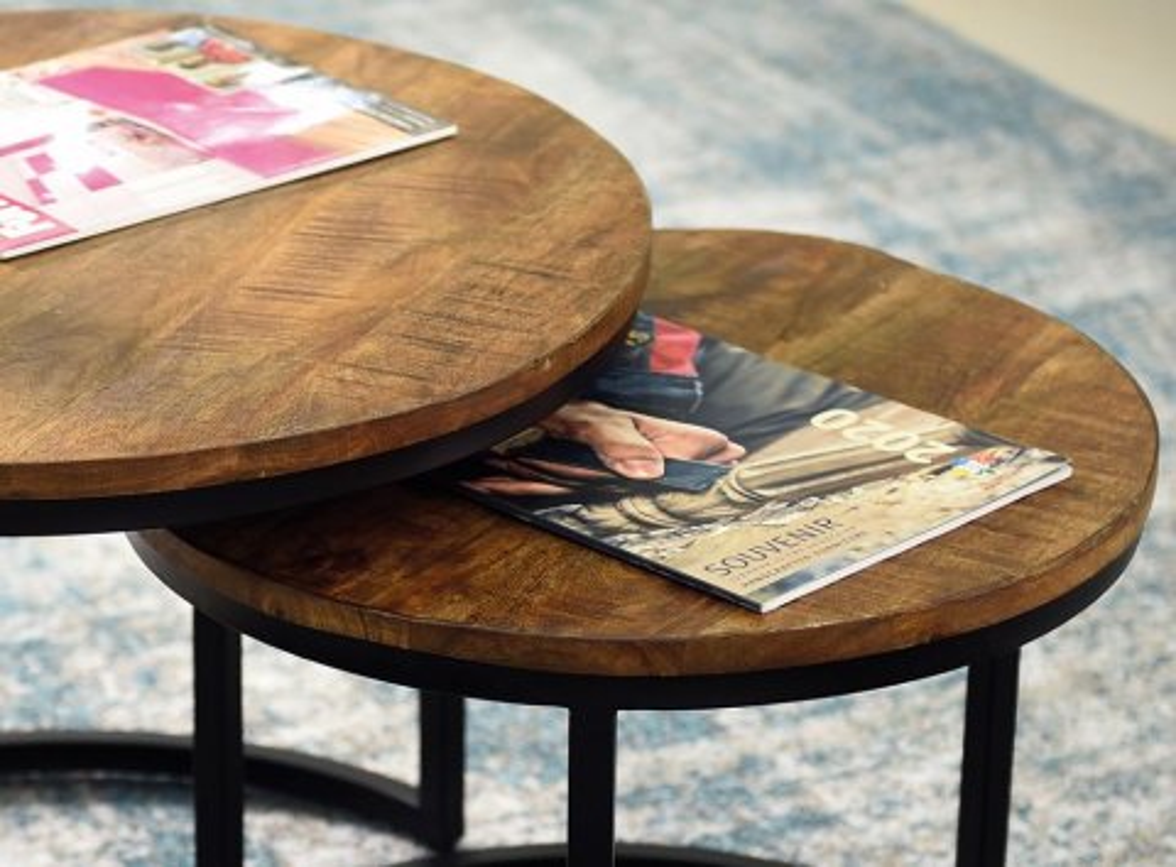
Question: Checking: how far is the magazine near (746,471) from my camera right now? A rough figure will do.
Answer: 1.8 meters

Question: Find the depth of the point at (812,508). A rough figure will do.
Answer: 1.7 meters

Question: For this image, is the camera closer to the point at (67,584) or not, when compared with the point at (714,324)? True or false?
Answer: false

Question: Estimate the camera's range to the point at (760,395). A rough figure will do.
Answer: 1.9 meters

Question: How far is the point at (67,584) from the point at (812,508)? A rough figure will do.
Answer: 0.9 meters

Question: Not the pixel distance, the real one: how far is the point at (760,395) from the magazine near (746,471)? A rough figure will do.
Answer: 0.1 meters

